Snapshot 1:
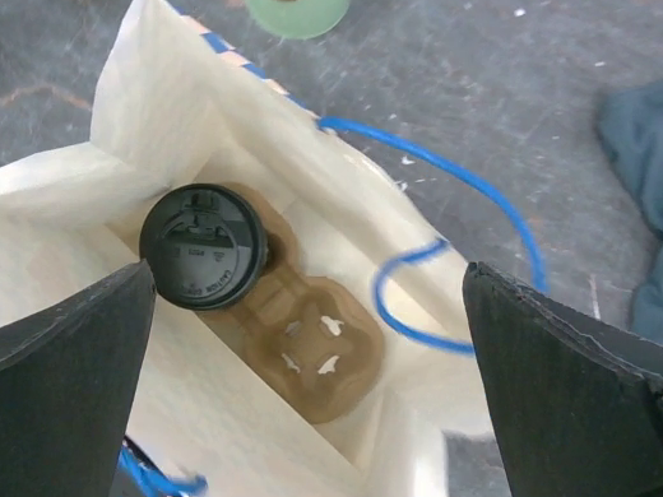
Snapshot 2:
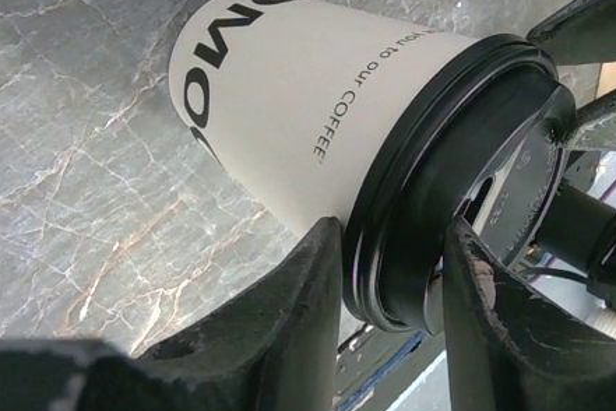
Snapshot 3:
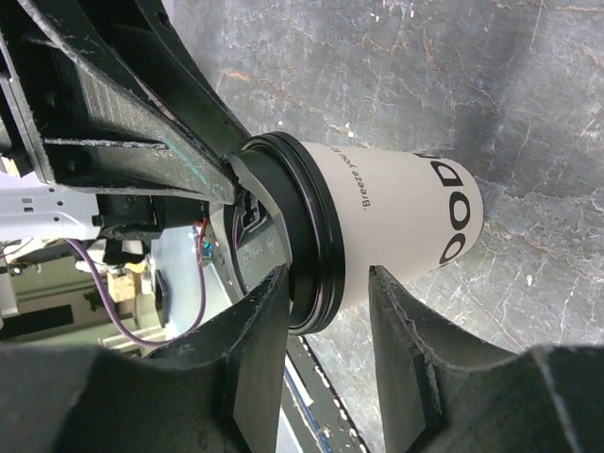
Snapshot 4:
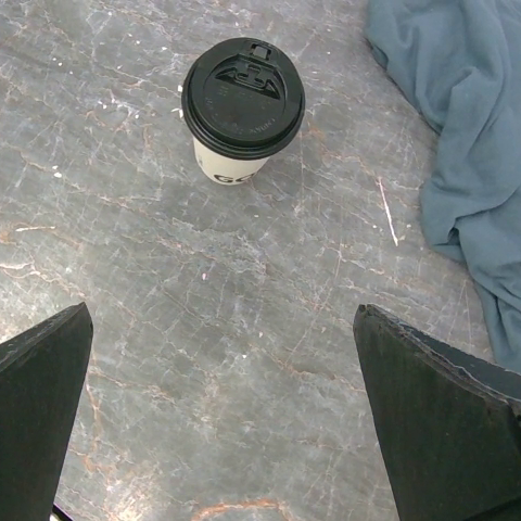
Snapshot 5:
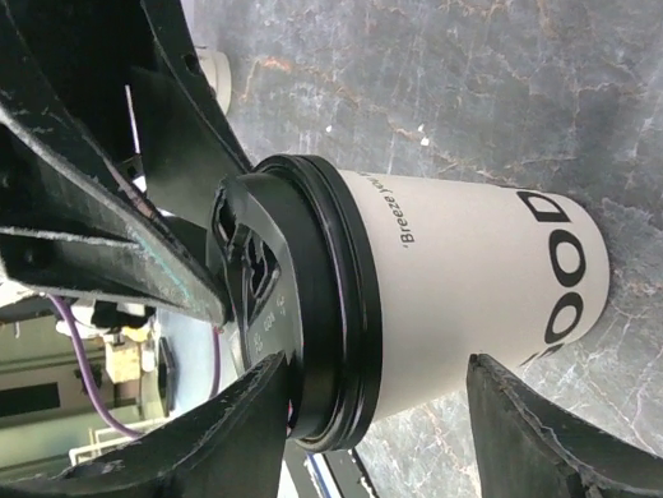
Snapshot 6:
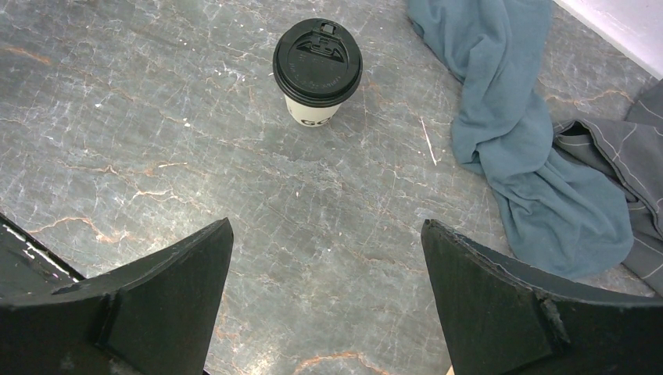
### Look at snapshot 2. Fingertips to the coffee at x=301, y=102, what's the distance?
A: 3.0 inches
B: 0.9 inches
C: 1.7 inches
C

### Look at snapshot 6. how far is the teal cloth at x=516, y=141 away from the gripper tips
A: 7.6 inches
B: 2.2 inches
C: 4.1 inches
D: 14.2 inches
D

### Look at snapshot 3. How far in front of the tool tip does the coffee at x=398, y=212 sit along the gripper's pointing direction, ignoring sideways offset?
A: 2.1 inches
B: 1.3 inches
B

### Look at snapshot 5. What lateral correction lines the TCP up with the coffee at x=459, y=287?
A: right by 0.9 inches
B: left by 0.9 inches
A

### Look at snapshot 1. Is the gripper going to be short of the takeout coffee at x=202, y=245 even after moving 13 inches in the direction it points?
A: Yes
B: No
B

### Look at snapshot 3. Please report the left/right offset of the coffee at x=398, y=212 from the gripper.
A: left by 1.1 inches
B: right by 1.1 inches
B

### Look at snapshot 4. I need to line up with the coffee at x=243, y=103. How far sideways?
right by 0.5 inches

